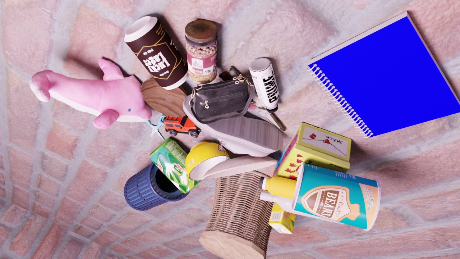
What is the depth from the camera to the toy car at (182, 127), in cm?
79.5
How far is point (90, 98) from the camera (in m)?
0.675
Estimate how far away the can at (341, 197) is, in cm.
64.8
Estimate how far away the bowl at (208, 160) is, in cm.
85.8
